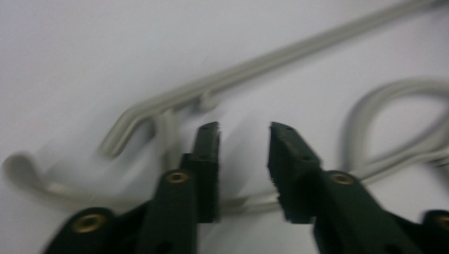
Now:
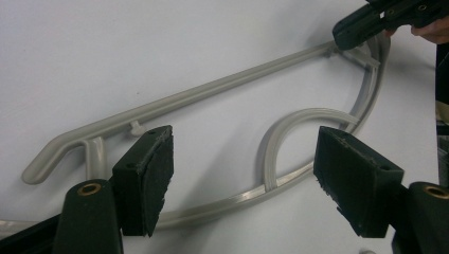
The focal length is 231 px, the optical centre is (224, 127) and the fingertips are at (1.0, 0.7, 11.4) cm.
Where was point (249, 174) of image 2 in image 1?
[332, 157]
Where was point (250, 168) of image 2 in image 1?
[334, 150]
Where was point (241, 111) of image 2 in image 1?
[321, 82]
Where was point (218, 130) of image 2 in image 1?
[295, 104]
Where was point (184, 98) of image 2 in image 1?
[256, 67]
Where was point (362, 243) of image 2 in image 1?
out of view
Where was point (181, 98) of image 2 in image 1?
[252, 67]
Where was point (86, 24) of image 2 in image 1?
out of view
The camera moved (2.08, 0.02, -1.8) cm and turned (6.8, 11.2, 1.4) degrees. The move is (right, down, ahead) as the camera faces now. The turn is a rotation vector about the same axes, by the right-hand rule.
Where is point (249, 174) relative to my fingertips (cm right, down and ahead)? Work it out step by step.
In image 1: (332, 157)
Lens distortion: small
Without the rotation = (332, 157) rotated by (-6.8, -11.2, -1.4) degrees = (284, 180)
Parallax in x = 284 - 249 = 35 px
Pixels from centre = 284 - 224 = 60 px
Depth = (focal length · move right - pixels from centre · move ahead) / parallax = (231 · 2.08 - 60 · (-1.8)) / 35 = (480.48 - (-108)) / 35 = 588.48 / 35 = 16.8 cm
Right of the camera = (x - centre x) · depth / focal length = (249 - 224) · 16.8 / 231 = 1.8 cm
Down from the camera = (y - centre y) · depth / focal length = (174 - 127) · 16.8 / 231 = 3.4 cm
From the fingertips = (right, down, depth) - fingertips = (1.8, 3.4, 16.8) - (1.0, 0.7, 11.4) = (0.8, 2.7, 5.4) cm
Between the fingers? no
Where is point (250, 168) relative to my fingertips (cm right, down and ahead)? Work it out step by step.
In image 1: (334, 150)
Lens distortion: small
Without the rotation = (334, 150) rotated by (-6.8, -11.2, -1.4) degrees = (285, 174)
Parallax in x = 285 - 250 = 35 px
Pixels from centre = 285 - 224 = 61 px
Depth = (focal length · move right - pixels from centre · move ahead) / parallax = (231 · 2.08 - 61 · (-1.8)) / 35 = (480.48 - (-109.8)) / 35 = 590.28 / 35 = 16.9 cm
Right of the camera = (x - centre x) · depth / focal length = (250 - 224) · 16.9 / 231 = 1.9 cm
Down from the camera = (y - centre y) · depth / focal length = (168 - 127) · 16.9 / 231 = 3.0 cm
From the fingertips = (right, down, depth) - fingertips = (1.9, 3.0, 16.9) - (1.0, 0.7, 11.4) = (0.9, 2.3, 5.5) cm
Between the fingers? no
